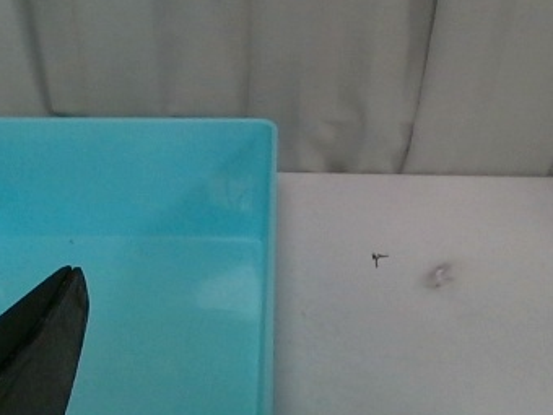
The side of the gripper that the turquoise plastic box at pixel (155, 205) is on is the left.
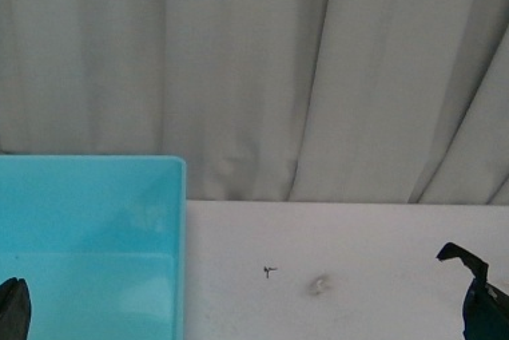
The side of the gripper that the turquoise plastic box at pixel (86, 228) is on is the left.
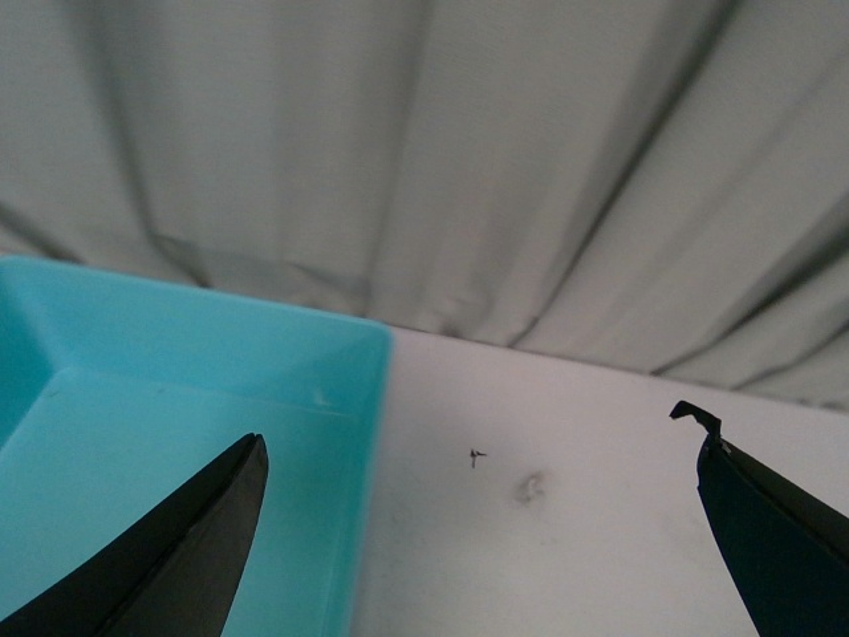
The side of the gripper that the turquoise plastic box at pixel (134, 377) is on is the left.
